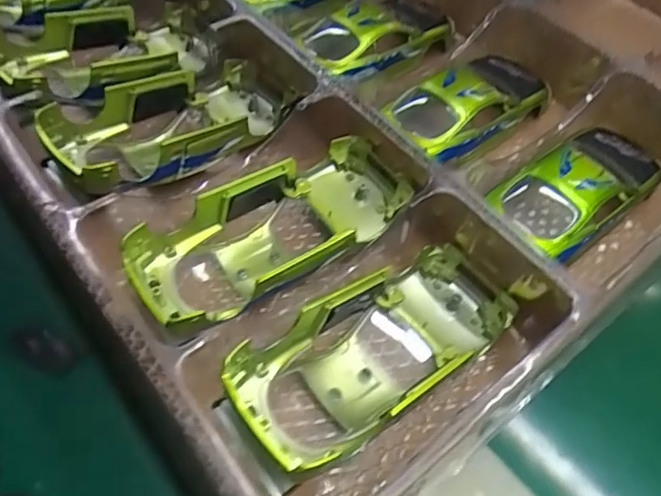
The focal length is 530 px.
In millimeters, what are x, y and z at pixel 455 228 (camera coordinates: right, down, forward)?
(62, -10, 263)

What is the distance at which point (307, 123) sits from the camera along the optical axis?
0.28 meters

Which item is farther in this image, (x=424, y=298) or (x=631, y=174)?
(x=631, y=174)

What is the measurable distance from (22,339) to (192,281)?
0.08 m

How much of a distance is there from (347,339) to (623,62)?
22.8cm

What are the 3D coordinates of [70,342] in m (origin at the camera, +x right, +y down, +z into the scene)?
(-0.118, 0.043, 0.239)

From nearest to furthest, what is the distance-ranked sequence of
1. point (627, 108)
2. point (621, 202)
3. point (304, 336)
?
point (304, 336) → point (621, 202) → point (627, 108)

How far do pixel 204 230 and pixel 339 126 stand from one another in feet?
0.32

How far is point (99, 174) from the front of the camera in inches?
9.14

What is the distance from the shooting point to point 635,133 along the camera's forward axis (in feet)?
1.03

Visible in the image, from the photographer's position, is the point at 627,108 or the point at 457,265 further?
the point at 627,108

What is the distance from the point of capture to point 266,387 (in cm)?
20.8

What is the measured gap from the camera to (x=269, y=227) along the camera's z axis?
0.893 feet

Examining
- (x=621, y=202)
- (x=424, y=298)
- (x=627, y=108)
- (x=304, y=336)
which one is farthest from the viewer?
(x=627, y=108)

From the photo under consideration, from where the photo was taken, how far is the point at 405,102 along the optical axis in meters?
0.30

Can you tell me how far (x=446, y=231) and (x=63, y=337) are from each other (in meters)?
0.19

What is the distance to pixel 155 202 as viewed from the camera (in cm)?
25.9

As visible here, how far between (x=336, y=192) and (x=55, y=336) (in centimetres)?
15.0

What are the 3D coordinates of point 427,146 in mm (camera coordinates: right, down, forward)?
(51, -53, 280)

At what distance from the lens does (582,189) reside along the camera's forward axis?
26.0 cm

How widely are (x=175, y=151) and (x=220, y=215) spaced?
0.128ft

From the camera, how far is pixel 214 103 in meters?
0.32
